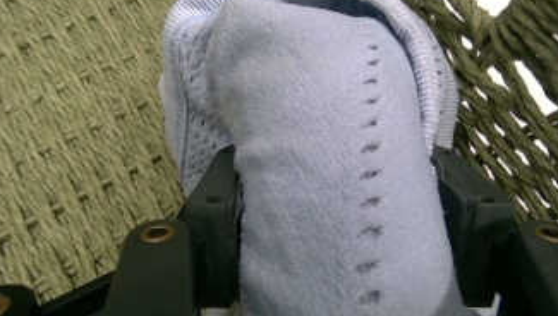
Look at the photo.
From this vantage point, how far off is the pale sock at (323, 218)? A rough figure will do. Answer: around 7cm
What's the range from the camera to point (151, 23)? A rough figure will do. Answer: around 18cm
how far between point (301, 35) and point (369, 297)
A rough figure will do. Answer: around 6cm
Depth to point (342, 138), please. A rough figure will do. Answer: around 7cm
